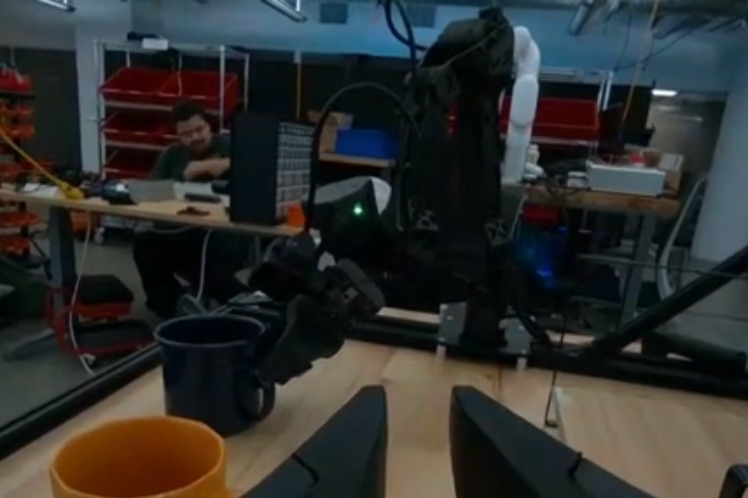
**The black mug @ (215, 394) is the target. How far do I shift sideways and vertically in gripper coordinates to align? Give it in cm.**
Move the gripper 15.1 centimetres left and 17.4 centimetres down.

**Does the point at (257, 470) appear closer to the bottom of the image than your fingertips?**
Yes.

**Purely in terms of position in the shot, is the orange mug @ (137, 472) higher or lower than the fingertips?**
In the shot, the orange mug @ (137, 472) appears lower than the fingertips.

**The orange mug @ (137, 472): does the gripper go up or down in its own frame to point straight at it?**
Go down.

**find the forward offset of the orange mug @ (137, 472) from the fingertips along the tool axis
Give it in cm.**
18.8 centimetres.

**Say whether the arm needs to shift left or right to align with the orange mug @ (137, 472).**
Left for the orange mug @ (137, 472).

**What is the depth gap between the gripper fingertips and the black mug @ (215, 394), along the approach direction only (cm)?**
34.5 centimetres from the fingertips.

